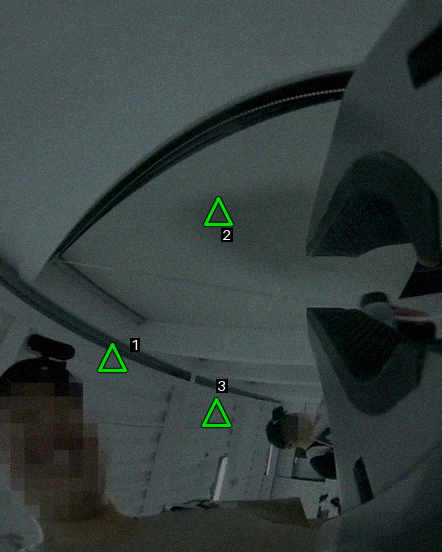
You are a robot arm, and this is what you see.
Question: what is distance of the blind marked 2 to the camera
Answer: 37.5 cm.

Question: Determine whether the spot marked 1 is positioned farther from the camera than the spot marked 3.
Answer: No.

